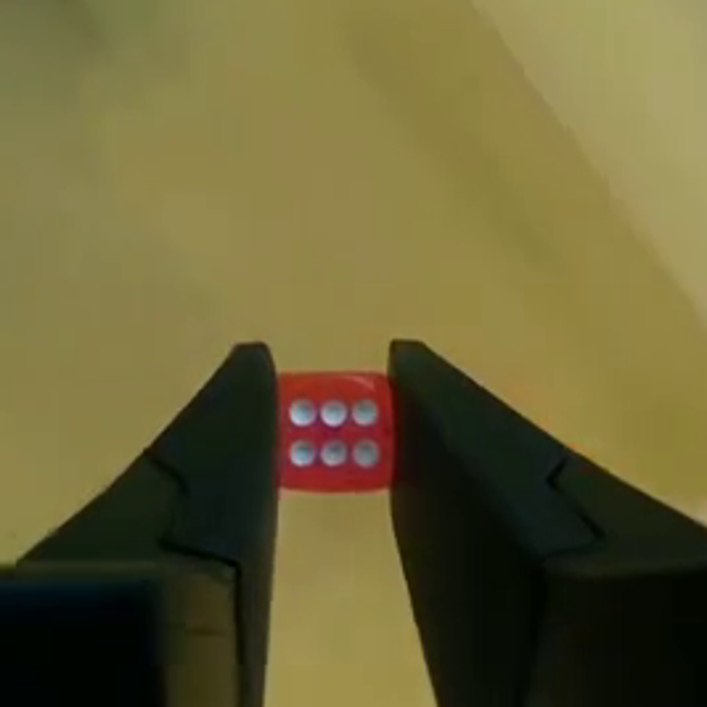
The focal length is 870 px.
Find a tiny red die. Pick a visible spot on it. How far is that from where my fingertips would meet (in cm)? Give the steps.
Where the fingertips would meet: at (351, 398), depth: about 10.9 cm
Tiny red die: at (337, 401), depth: about 10.2 cm
Ahead = object depth - fingertip depth = 10.2 - 10.9 = -0.7 cm
Right of the fingertips: about -0.2 cm
Down from the fingertips: about -0.1 cm
Straight-line distance = sqrt(ahead^2 + right^2 + down^2) = sqrt((-0.7)^2 + (-0.2)^2 + (-0.1)^2) = 0.7 cm
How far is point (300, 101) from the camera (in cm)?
15.8
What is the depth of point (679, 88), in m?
0.16
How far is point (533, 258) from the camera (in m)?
0.16
